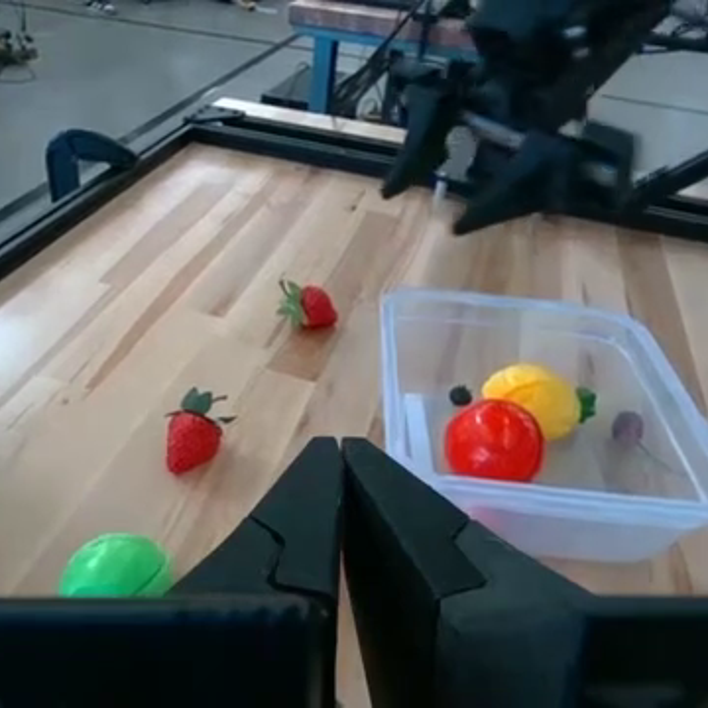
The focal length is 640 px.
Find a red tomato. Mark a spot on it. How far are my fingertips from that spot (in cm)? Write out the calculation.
Where the fingertips would meet: pixel (351, 471), depth ≈ 11.0 cm
Red tomato: pixel (494, 441), depth ≈ 34.4 cm
Forward = object depth - fingertip depth = 34.4 - 11.0 = 23.4 cm
Right of the fingertips ≈ 9.9 cm
Down from the fingertips ≈ 2.5 cm
Straight-line distance = sqrt(forward^2 + right^2 + down^2) = sqrt(23.4^2 + 9.9^2 + 2.5^2) = 25.5 cm
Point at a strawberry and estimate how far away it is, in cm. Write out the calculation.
Pixel: (193, 441)
Opposite edges: (173, 472), (212, 395)
Apparent size = sqrt((212 - 173)^2 + (472 - 395)^2) = 86 px
Physical size ≈ 5.3 cm
Depth = focal length * physical size / apparent size = 640 * 5.3 / 86 = 39.4 cm
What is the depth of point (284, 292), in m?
0.529
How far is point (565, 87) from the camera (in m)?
0.396
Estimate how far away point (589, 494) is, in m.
0.293
